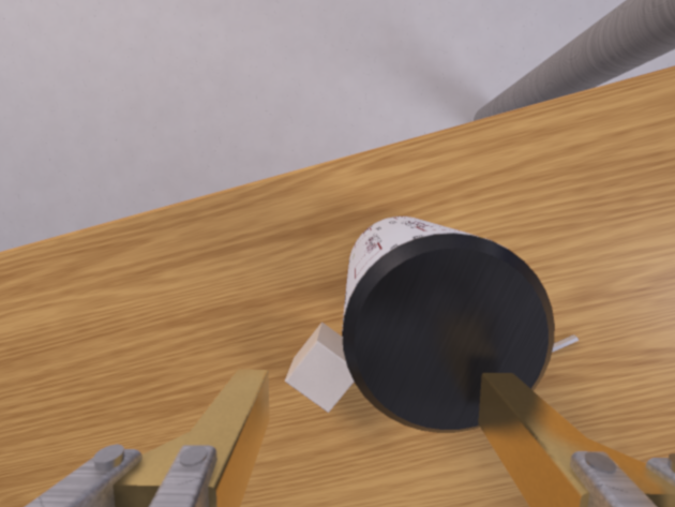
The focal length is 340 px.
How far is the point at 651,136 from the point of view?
0.669 feet

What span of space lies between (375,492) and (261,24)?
116.9 cm

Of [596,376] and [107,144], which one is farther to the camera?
[107,144]

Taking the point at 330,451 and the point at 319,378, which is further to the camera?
the point at 330,451

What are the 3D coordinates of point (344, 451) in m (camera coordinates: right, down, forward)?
(0.005, 0.143, 0.246)

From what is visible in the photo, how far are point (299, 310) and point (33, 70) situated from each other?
1.378 meters

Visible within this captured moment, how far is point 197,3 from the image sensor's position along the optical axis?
3.319 ft

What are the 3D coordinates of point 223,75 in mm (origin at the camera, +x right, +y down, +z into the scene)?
(-346, -538, 1038)

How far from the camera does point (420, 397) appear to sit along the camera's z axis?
0.106 metres

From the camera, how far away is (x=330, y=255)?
0.225 metres

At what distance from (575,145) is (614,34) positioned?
418mm

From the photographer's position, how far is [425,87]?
101.3 cm

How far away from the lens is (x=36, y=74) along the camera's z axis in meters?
1.067

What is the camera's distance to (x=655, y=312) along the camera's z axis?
21.9cm

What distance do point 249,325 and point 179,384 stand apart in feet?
0.226

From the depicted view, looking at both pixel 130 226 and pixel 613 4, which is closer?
pixel 130 226

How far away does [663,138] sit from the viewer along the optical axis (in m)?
0.204
